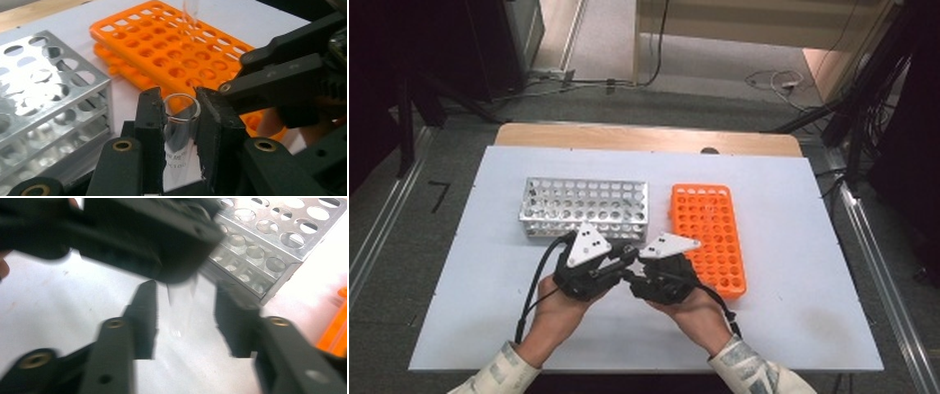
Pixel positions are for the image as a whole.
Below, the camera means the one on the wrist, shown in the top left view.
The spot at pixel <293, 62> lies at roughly 122 mm from the camera.
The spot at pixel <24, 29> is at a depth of 356 mm.
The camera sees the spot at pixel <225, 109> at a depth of 92 mm.
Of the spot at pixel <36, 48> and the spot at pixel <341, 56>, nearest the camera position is the spot at pixel <341, 56>.
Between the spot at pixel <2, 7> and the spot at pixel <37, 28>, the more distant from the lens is the spot at pixel <2, 7>.
